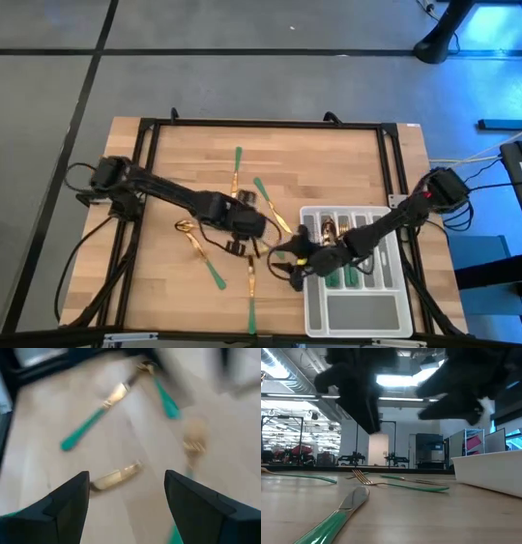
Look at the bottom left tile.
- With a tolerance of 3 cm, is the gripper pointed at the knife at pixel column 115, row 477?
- Nope.
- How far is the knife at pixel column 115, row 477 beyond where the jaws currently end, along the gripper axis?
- Approximately 10.8 cm.
